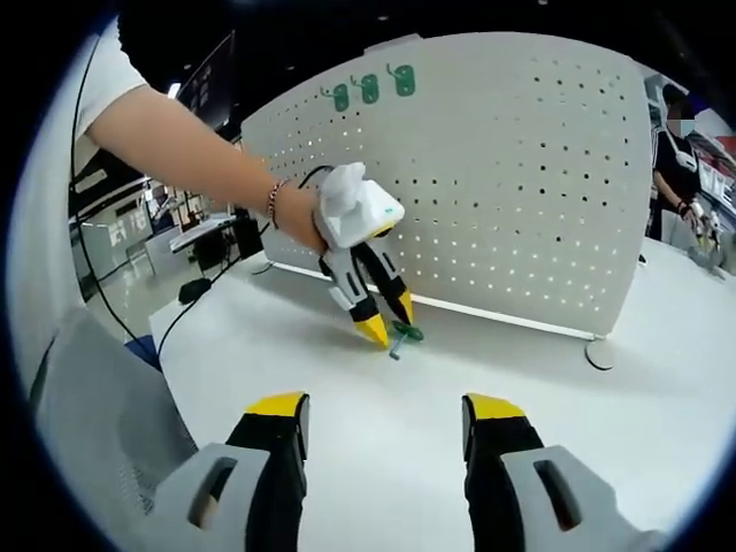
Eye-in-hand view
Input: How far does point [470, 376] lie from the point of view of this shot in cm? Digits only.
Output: 23.5
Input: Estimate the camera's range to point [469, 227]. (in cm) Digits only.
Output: 27.7
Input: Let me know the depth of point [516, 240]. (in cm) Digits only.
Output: 25.1
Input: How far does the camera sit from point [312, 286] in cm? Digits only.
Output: 45.2
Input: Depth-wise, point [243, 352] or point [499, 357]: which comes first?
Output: point [499, 357]
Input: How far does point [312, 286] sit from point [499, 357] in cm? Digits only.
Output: 34.5
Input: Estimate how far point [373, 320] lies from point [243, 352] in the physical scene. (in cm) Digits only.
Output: 19.8
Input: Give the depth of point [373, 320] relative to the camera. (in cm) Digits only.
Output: 27.2
